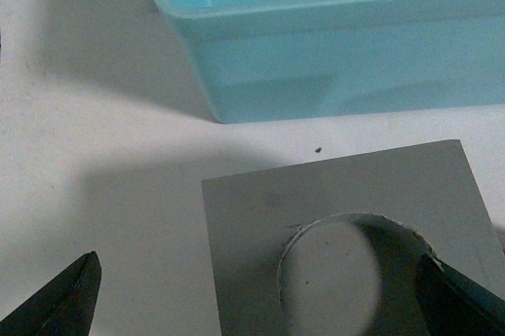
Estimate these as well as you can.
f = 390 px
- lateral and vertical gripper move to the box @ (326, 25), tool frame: 3.0 centimetres right, then 4.7 centimetres up.
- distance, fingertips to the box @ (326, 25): 8.6 centimetres.
